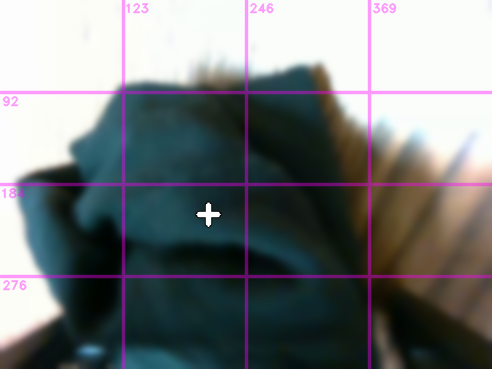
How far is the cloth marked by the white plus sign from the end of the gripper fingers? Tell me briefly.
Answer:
My estimate: 37 mm.
